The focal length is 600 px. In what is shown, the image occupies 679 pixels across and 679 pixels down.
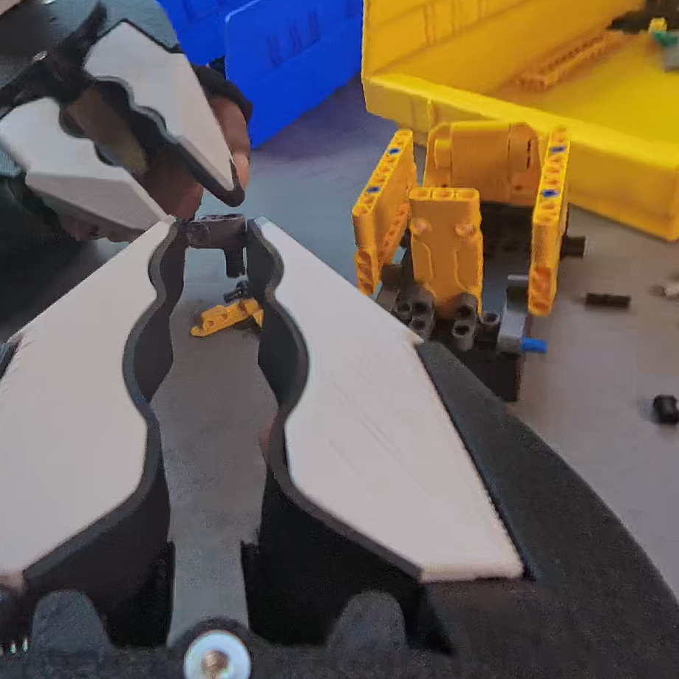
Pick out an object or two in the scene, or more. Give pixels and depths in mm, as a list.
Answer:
- blue bin (282, 2): 400 mm
- bench (666, 532): 213 mm
- big yellow bin (513, 63): 449 mm

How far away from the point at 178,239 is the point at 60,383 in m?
0.048

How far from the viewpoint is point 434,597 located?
67 millimetres

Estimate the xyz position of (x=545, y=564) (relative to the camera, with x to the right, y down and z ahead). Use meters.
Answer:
(0.021, 0.023, 0.072)

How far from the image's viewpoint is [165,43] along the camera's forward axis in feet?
0.620

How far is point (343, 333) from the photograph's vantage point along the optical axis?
0.325ft

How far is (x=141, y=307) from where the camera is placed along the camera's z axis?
3.83 inches

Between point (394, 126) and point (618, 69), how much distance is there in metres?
0.151

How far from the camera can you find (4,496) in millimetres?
66

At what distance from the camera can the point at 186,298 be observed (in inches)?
12.88

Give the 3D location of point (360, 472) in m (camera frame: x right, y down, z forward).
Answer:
(0.002, 0.016, 0.077)

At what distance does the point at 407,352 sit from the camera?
0.319ft

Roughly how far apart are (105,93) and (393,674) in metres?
0.201

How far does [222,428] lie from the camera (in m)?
0.257
